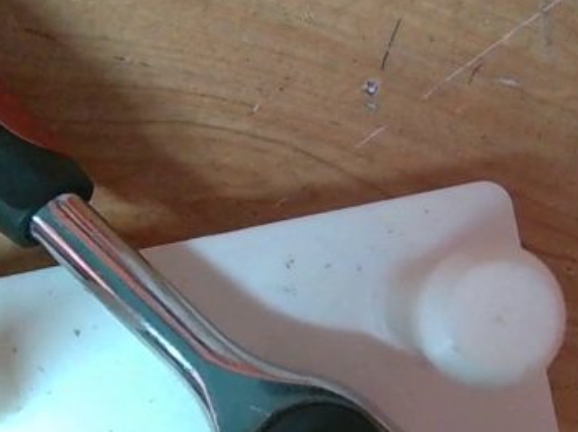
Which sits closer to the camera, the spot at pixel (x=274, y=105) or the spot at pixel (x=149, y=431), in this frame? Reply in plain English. The closer one is the spot at pixel (x=149, y=431).
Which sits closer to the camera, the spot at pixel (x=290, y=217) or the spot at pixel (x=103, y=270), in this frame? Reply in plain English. The closer one is the spot at pixel (x=103, y=270).
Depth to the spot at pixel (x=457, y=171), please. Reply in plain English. 12.9 centimeters from the camera.
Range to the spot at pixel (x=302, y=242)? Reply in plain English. Somewhere near 11.4 centimeters.
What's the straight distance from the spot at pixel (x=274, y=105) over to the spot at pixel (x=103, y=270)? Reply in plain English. That's roughly 4.8 centimeters.
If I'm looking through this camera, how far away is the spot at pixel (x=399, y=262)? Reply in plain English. 11.2 centimeters from the camera.
